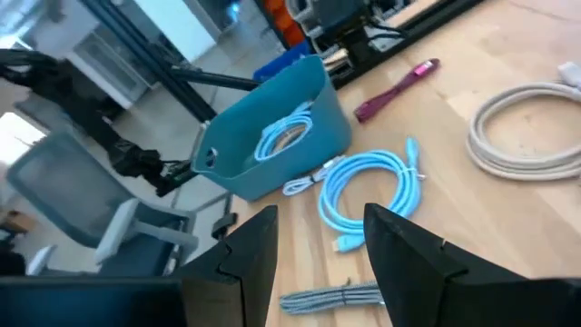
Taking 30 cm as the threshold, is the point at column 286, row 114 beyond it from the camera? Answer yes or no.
Yes
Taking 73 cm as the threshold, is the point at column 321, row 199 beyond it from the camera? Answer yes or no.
No
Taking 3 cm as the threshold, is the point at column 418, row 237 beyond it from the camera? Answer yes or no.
Yes
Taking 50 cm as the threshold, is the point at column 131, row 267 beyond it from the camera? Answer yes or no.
Yes
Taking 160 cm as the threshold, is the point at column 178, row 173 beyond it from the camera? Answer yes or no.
No
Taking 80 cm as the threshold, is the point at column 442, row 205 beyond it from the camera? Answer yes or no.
No
